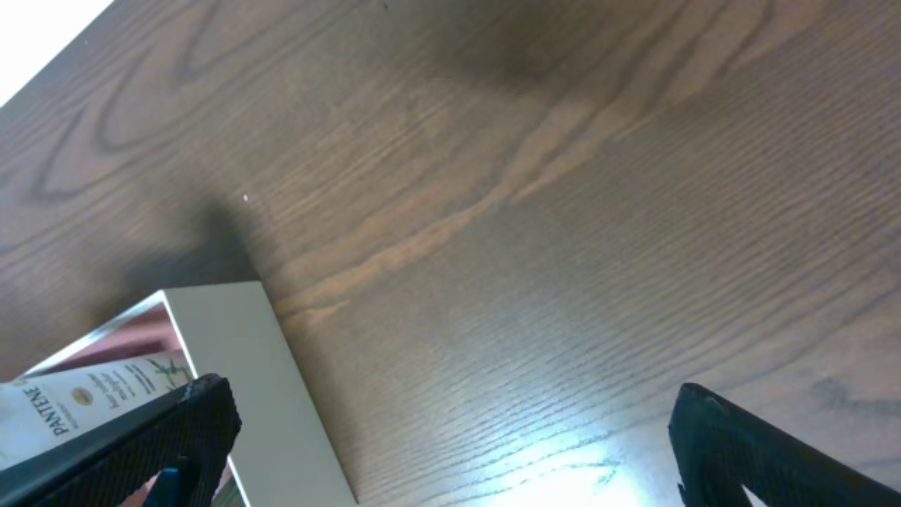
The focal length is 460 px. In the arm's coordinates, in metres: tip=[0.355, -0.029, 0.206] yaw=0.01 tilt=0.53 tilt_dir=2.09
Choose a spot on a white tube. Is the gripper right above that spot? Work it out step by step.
White tube: pixel (61, 403)
Going straight down, the gripper lands at: (539, 313)
Error right in the picture ≈ -0.231 m
Error up in the picture ≈ -0.040 m
Picture right, in the arm's axes = (cos(yaw), sin(yaw)) = (cos(0.01), sin(0.01)) = (1.000, 0.010)
Picture up, in the arm's axes = (-sin(yaw), cos(yaw)) = (-0.010, 1.000)
Move = error right × picture right + error up × picture up = -0.231 × (1.000, 0.010) + (-0.040) × (-0.010, 1.000) = (-0.231, -0.042) m
Goal = tip + move = (0.355, -0.029) + (-0.231, -0.042) = (0.124, -0.071) m
Distance to move = √((-0.231)² + (-0.042)²) = 0.235 m
Lined up (within 0.02 m)? 0.235 ≥ 0.02, so no
